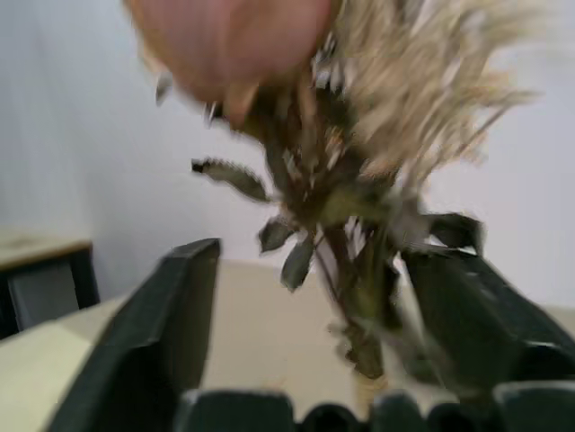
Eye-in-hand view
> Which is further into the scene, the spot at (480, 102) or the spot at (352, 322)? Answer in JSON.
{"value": "spot at (352, 322)"}
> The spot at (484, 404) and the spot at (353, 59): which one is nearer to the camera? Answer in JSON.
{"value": "spot at (484, 404)"}
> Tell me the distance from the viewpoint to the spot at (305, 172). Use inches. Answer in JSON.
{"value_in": 4.2}
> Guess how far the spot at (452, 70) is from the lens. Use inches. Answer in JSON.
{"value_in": 3.7}
